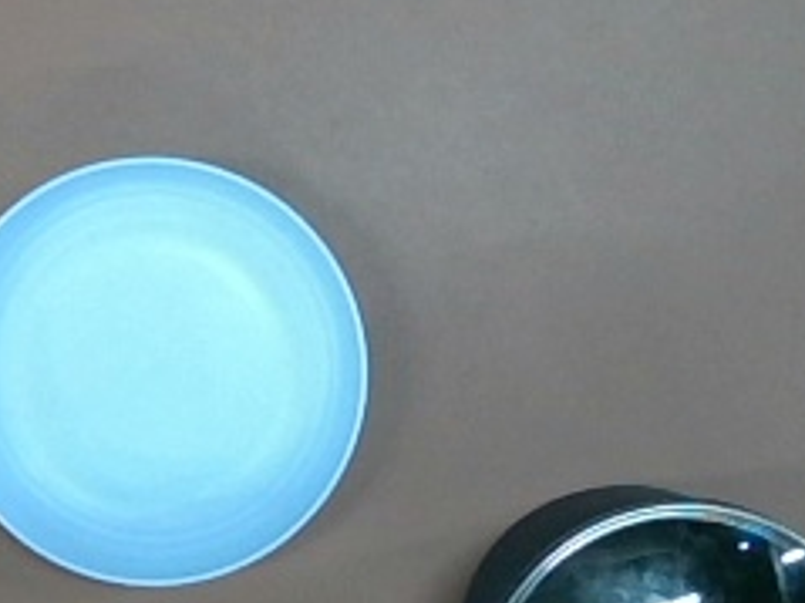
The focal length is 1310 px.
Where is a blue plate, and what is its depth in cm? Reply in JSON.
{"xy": [153, 338], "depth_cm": 62.8}
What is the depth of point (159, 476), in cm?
63.7
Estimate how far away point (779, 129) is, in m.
0.605
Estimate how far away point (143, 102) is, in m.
0.616
